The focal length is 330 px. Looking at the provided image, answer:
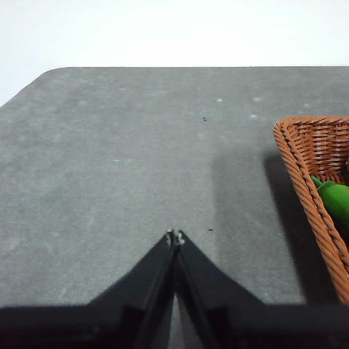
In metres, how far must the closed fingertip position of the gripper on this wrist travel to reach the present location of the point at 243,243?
0.17

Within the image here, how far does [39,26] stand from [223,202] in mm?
584

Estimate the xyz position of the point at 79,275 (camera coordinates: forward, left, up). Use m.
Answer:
(0.263, 0.075, -0.080)

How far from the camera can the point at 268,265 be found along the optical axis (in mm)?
270

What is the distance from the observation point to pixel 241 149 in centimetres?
42.7

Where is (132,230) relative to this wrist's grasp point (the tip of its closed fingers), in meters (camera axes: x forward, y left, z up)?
(0.172, 0.039, -0.025)

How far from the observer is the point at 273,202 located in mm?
337

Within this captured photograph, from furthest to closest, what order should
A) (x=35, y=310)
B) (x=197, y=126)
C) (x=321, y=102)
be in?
(x=321, y=102) > (x=197, y=126) > (x=35, y=310)

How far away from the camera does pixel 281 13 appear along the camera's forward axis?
66.8cm

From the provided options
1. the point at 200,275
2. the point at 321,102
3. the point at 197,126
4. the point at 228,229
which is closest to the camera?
the point at 200,275

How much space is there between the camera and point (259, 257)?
27.8 centimetres

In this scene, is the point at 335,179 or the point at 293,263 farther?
the point at 335,179

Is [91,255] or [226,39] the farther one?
[226,39]

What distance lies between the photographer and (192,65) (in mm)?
726

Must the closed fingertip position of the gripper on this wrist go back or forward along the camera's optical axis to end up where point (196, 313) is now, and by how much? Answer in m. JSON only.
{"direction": "back", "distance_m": 0.050}

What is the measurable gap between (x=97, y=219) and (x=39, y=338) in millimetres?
271

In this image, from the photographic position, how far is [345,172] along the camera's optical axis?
0.36 m

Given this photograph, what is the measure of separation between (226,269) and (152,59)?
0.57 meters

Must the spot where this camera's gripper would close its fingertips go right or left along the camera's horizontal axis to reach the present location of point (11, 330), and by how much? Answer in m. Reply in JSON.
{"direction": "left", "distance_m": 0.026}

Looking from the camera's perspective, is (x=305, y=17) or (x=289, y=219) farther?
(x=305, y=17)

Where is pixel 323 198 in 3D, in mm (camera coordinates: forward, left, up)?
(284, -128, -21)

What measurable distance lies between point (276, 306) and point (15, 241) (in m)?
0.29

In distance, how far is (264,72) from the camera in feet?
2.27

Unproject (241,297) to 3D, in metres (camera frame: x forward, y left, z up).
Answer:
(0.081, -0.016, -0.030)

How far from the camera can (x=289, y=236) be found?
0.973 feet

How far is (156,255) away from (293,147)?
232mm

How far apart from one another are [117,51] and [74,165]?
1.315 ft
